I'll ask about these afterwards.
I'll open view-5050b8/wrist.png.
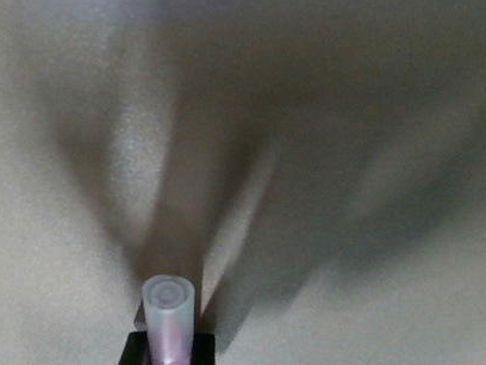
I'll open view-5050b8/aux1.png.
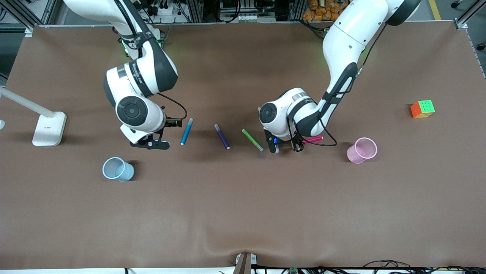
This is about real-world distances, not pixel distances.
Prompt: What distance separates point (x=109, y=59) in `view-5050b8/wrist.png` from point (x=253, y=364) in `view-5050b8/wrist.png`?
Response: Around 4.6 in, point to point.

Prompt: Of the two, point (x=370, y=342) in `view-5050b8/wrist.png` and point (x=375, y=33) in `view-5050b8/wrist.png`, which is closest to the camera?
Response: Point (x=375, y=33) in `view-5050b8/wrist.png` is closer to the camera.

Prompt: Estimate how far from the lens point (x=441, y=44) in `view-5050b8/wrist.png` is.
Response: Roughly 3.9 in from the viewpoint.

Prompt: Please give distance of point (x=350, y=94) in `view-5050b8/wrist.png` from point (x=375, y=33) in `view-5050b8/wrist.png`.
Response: About 0.5 in.

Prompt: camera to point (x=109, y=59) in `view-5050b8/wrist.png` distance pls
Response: About 4.0 in.

